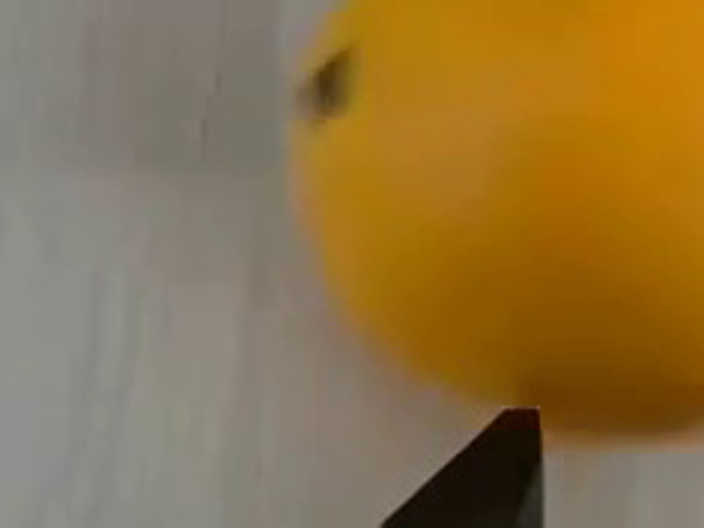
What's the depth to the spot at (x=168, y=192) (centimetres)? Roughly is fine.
17 centimetres
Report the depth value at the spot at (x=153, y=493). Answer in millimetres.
154 millimetres
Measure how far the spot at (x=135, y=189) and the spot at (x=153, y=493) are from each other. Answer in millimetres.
49 millimetres
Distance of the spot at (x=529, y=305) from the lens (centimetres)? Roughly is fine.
12 centimetres
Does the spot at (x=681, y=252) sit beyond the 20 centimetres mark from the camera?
No
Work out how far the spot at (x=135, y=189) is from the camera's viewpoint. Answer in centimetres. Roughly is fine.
17 centimetres
